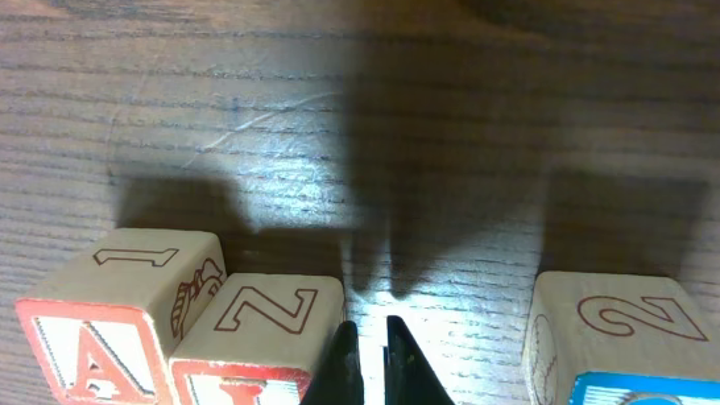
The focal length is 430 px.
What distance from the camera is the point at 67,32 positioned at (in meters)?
0.090

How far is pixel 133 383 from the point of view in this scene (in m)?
0.087

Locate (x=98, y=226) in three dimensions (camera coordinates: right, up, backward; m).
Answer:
(-0.067, -0.006, -0.110)

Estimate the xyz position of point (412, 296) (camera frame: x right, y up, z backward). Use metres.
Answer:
(0.013, -0.023, -0.104)

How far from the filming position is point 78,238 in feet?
0.368

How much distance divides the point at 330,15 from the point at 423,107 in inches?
1.00

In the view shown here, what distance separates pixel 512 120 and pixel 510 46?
0.046 feet

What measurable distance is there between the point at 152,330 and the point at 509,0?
90 millimetres

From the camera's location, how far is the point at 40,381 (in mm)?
138

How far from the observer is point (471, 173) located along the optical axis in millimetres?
90

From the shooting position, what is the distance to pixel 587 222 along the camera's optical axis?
9.0 cm

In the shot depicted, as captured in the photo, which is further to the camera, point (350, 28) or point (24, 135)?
point (24, 135)

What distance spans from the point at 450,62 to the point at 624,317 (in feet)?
0.193

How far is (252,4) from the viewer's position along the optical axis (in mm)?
82

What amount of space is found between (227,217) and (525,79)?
0.236ft

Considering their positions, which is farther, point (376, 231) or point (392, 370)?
point (376, 231)

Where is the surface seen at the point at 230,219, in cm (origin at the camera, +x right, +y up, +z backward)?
(-3.1, -0.4, -10.3)

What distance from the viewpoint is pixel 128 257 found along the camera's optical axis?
0.094 meters

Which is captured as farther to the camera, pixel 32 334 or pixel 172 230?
pixel 172 230

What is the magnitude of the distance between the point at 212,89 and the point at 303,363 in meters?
0.059

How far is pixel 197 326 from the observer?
0.298ft
